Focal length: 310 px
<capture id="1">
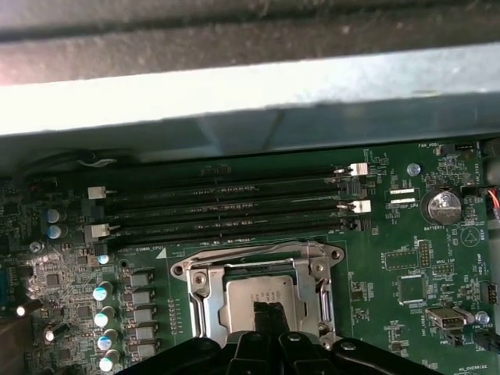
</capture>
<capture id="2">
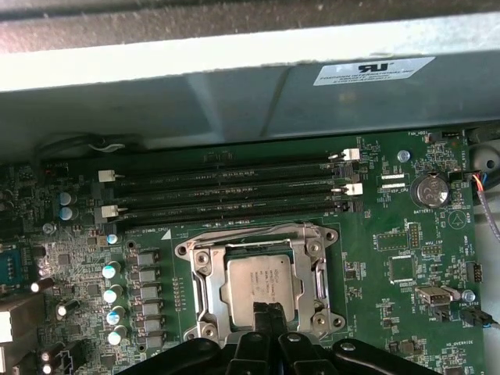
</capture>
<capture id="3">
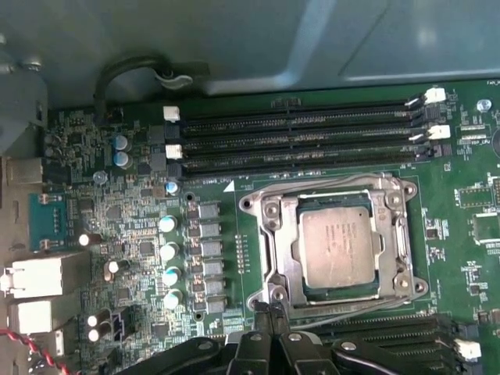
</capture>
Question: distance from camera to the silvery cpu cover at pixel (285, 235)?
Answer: 168 millimetres.

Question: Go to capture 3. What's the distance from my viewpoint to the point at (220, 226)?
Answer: Maybe 172 millimetres.

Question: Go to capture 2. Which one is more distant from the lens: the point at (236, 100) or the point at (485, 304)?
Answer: The farther one is the point at (485, 304).

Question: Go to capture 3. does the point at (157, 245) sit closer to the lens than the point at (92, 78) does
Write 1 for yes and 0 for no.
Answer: 0

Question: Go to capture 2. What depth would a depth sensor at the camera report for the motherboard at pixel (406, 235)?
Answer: Roughly 199 millimetres from the viewpoint.

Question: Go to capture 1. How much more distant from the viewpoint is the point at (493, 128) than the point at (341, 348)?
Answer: Roughly 73 millimetres.

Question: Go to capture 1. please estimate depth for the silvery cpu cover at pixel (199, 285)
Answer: I'd say 176 millimetres.

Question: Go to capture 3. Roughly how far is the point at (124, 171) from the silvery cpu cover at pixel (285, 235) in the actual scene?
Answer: I'd say 97 millimetres.

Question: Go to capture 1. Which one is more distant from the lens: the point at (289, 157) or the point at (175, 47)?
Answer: The point at (289, 157) lies farther out.

